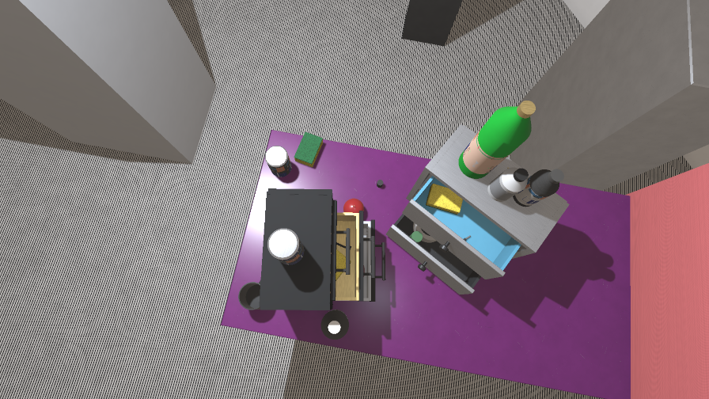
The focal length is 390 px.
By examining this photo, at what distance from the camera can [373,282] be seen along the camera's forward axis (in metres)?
1.169

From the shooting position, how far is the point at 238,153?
225.3 centimetres

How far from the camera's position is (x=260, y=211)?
132.8cm

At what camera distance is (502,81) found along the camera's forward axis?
2.432 m

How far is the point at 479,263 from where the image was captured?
1.044m

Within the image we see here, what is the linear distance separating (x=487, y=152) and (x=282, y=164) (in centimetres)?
64.7

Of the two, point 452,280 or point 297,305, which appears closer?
point 297,305

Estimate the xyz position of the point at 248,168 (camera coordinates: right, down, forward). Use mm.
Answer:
(-603, -177, 2233)

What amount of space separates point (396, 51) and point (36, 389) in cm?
264.2

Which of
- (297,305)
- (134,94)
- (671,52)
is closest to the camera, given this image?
(297,305)

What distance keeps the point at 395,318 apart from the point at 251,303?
0.459 m

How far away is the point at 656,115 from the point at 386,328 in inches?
41.79

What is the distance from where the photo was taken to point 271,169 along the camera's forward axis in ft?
4.236

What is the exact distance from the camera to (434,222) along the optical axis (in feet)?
3.385

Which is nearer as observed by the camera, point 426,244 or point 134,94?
point 426,244

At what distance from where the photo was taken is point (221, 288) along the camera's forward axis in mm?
2059

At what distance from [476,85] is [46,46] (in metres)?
2.096

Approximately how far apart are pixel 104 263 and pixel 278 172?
137.3cm

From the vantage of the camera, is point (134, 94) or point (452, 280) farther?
point (134, 94)

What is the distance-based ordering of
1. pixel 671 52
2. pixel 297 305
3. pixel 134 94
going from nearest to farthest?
1. pixel 297 305
2. pixel 671 52
3. pixel 134 94

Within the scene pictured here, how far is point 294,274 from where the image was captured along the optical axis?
3.023ft

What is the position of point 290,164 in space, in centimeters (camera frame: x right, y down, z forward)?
(-21.7, -12.0, 134.2)

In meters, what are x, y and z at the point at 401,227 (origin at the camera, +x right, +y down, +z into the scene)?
(0.157, 0.093, 1.311)
